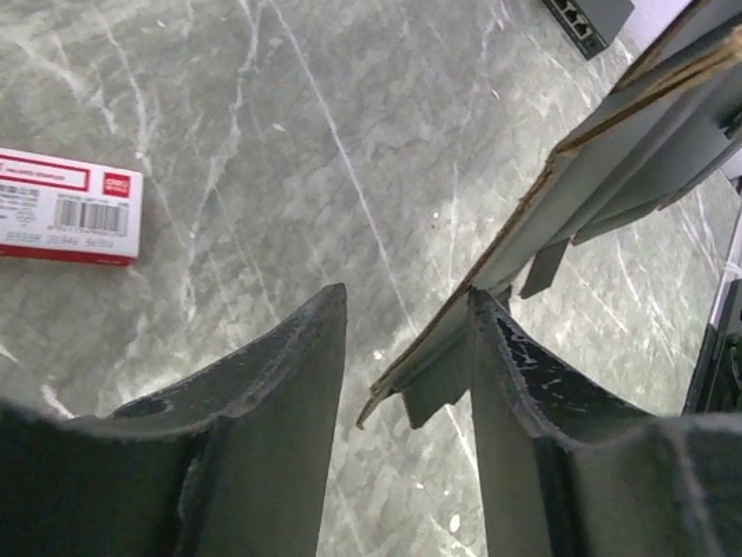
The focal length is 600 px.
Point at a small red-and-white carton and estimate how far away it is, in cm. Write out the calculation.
Pixel: (18, 204)
Edge pixels: (27, 257), (44, 156)
Size in the image = √((44 - 27)² + (257 - 156)²) = 102 px
Physical size ≈ 4.0 cm
Distance from the camera = focal length × physical size / size in the image = 600 × 4.0 / 102 = 23.5 cm
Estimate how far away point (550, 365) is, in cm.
9.5
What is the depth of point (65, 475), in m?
0.04
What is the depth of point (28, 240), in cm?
21.8
